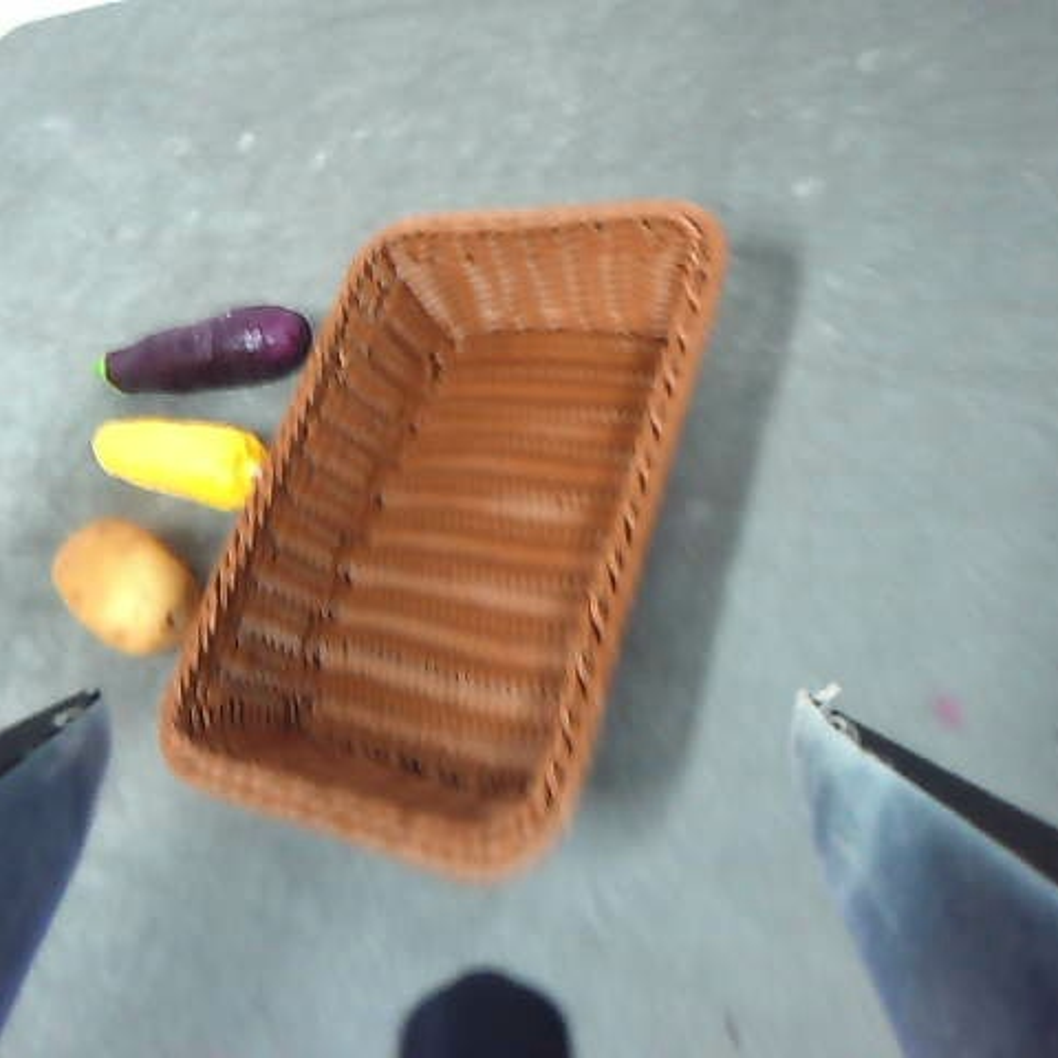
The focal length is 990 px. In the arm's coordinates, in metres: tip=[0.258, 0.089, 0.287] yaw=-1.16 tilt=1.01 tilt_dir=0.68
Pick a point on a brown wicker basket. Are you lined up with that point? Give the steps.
Brown wicker basket: at (452, 527)
Where the gripper would land if lowered straight down: (785, 1032)
Offset right in the picture ≈ -0.117 m
Offset up in the picture ≈ 0.218 m
Picture right, in the arm's axes = (cos(yaw), sin(yaw)) = (cos(-1.16), sin(-1.16)) = (0.399, -0.917)
Picture up, in the arm's axes = (-sin(yaw), cos(yaw)) = (0.917, 0.399)
Move = offset right * picture right + offset up * picture up = -0.117 * (0.399, -0.917) + 0.218 * (0.917, 0.399) = (0.153, 0.194) m
Goal = tip + move = (0.258, 0.089) + (0.153, 0.194) = (0.411, 0.283) m
Length of the move = sqrt(0.153^2 + 0.194^2) = 0.247 m
Lined up (within 0.02 m)? 0.247 >= 0.02, so no
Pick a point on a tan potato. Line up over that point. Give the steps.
Tan potato: at (122, 583)
Where the gripper would land if lowered straight down: (785, 1032)
Offset right in the picture ≈ -0.277 m
Offset up in the picture ≈ 0.201 m
Picture right, in the arm's axes = (cos(yaw), sin(yaw)) = (cos(-1.16), sin(-1.16)) = (0.399, -0.917)
Picture up, in the arm's axes = (-sin(yaw), cos(yaw)) = (0.917, 0.399)
Move = offset right * picture right + offset up * picture up = -0.277 * (0.399, -0.917) + 0.201 * (0.917, 0.399) = (0.074, 0.334) m
Goal = tip + move = (0.258, 0.089) + (0.074, 0.334) = (0.332, 0.423) m
Length of the move = sqrt(0.074^2 + 0.334^2) = 0.342 m
Lined up before moving (within 0.02 m)? 0.342 >= 0.02, so no
